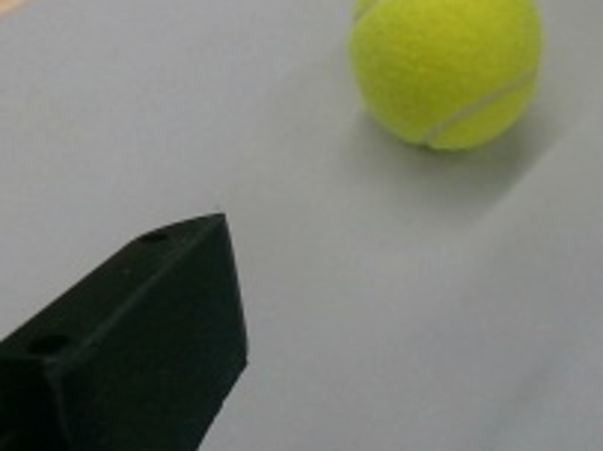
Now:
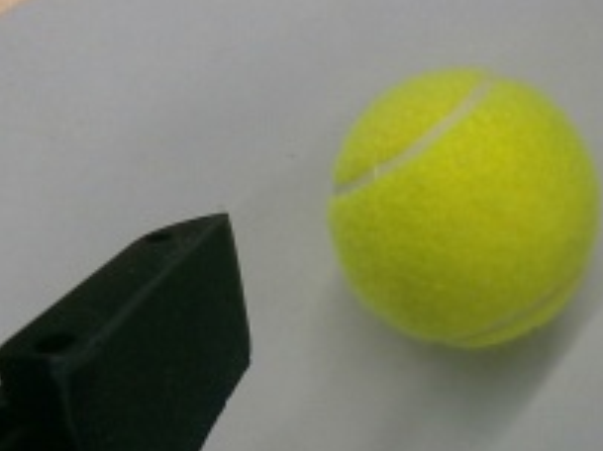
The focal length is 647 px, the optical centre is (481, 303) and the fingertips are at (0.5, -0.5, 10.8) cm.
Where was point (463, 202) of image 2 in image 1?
[438, 7]
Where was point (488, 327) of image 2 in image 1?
[460, 111]
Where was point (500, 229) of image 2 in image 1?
[463, 27]
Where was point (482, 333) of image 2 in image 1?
[456, 119]
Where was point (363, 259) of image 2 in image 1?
[372, 59]
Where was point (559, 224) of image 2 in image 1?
[506, 30]
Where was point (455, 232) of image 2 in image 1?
[433, 28]
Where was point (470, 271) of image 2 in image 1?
[443, 56]
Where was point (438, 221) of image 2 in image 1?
[421, 20]
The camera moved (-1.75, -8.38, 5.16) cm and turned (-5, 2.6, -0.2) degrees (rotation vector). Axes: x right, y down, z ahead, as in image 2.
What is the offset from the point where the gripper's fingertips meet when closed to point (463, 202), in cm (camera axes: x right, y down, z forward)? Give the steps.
Match in image 1: (438, 7)
Lens distortion: small
With the camera's turn undone = (438, 7) rotated by (5, -2.6, 0.2) degrees = (407, -66)
Shift in y = -66 − 202 = -268 px
Pixels from centre = -66 − 303 = -369 px
Depth = (focal length × move down − pixels from centre × move ahead) ÷ shift = (647 × (-8.38) − (-369) × 5.16) ÷ (-268) = (-5421.86 − (-1904.04)) ÷ (-268) = -3517.82 ÷ (-268) = 13.1 cm
Right of the camera = (x − centre x) × depth ÷ focal length = (463 − 481) × 13.1 ÷ 647 = -0.4 cm
Down from the camera = (y − centre y) × depth ÷ focal length = (202 − 303) × 13.1 ÷ 647 = -2.0 cm
Offset = (right, down, depth) − fingertips = (-0.4, -2.0, 13.1) − (0.5, -0.5, 10.8) = (-0.9, -1.5, 2.3) cm
Between the fingers? no
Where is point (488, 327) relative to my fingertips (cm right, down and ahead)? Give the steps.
Match in image 1: (460, 111)
Lens distortion: small
With the camera's turn undone = (460, 111) rotated by (5, -2.6, 0.2) degrees = (430, 47)
Shift in y = 47 − 327 = -280 px
Pixels from centre = 47 − 303 = -256 px
Depth = (focal length × move down − pixels from centre × move ahead) ÷ shift = (647 × (-8.38) − (-256) × 5.16) ÷ (-280) = (-5421.86 − (-1320.96)) ÷ (-280) = -4100.9 ÷ (-280) = 14.6 cm
Right of the camera = (x − centre x) × depth ÷ focal length = (488 − 481) × 14.6 ÷ 647 = 0.2 cm
Down from the camera = (y − centre y) × depth ÷ focal length = (327 − 303) × 14.6 ÷ 647 = 0.5 cm
Offset = (right, down, depth) − fingertips = (0.2, 0.5, 14.6) − (0.5, -0.5, 10.8) = (-0.3, 1.0, 3.8) cm
Between the fingers? no
